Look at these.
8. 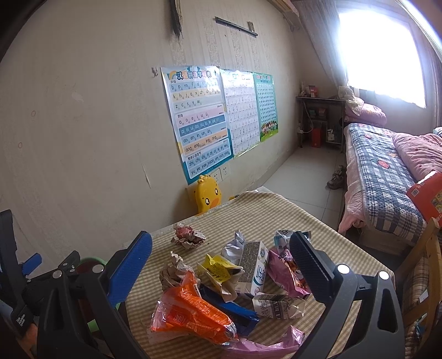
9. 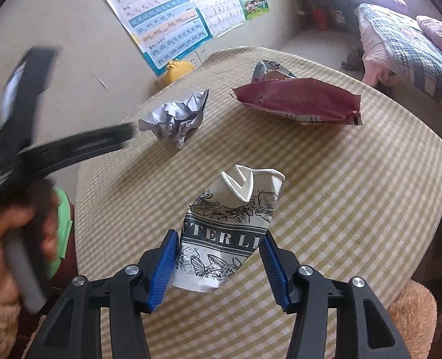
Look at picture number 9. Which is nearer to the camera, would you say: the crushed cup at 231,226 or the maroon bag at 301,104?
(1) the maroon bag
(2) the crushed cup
(2) the crushed cup

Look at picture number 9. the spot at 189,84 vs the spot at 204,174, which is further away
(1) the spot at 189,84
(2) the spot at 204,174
(1) the spot at 189,84

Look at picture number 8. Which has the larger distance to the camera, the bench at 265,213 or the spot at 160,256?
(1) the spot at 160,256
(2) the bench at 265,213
(2) the bench at 265,213

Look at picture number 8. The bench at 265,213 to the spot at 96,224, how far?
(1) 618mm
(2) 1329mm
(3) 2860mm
(1) 618mm

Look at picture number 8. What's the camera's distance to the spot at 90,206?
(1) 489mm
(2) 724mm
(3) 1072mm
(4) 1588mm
(1) 489mm

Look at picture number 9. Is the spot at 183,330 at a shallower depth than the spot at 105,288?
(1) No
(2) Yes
(1) No

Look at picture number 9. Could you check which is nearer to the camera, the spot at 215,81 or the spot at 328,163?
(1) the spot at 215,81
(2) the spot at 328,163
(2) the spot at 328,163

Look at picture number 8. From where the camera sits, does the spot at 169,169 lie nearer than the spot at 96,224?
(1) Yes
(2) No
(2) No

